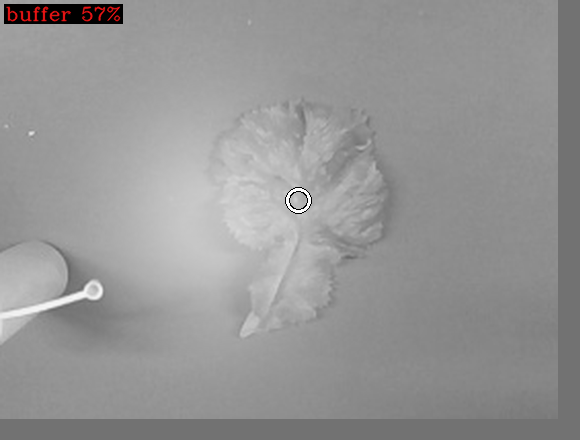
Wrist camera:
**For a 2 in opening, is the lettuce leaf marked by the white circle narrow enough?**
no

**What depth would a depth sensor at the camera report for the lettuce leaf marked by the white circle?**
21.3 in

